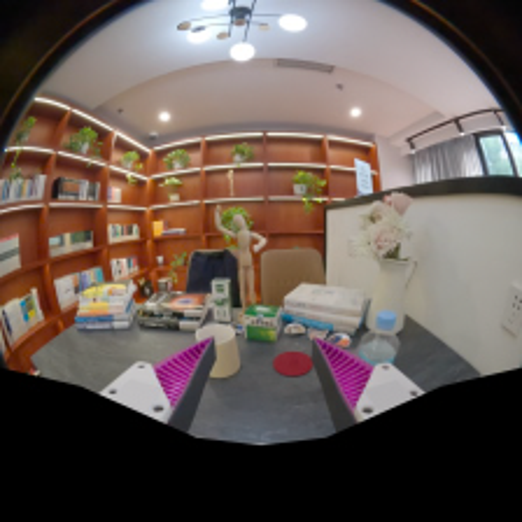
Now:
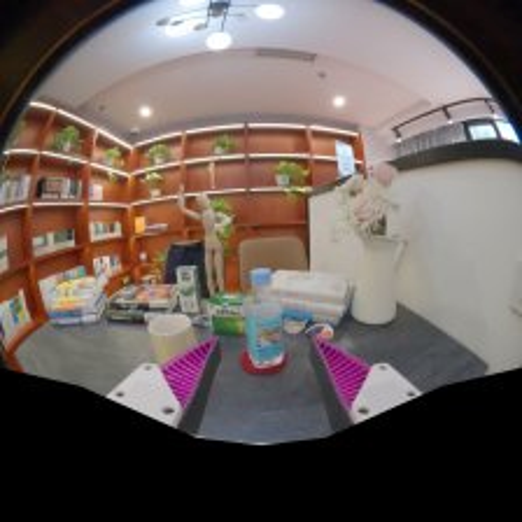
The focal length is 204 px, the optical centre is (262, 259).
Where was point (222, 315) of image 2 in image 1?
[256, 325]
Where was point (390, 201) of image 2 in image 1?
[404, 231]
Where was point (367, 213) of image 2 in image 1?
[384, 241]
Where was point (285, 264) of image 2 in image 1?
[305, 276]
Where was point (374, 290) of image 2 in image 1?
[386, 305]
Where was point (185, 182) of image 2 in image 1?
[204, 189]
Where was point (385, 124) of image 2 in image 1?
[400, 135]
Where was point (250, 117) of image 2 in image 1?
[269, 126]
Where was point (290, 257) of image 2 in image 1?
[308, 268]
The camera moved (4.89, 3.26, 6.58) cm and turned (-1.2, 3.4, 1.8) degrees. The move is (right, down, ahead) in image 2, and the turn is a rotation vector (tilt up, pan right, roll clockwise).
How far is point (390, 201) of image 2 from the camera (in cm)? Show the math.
Match in image 1: (404, 231)
Lens distortion: too large to triangulate
Depth: about 34.6 cm
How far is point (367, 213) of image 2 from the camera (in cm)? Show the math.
Match in image 1: (384, 241)
Lens distortion: too large to triangulate
Depth: about 35.0 cm
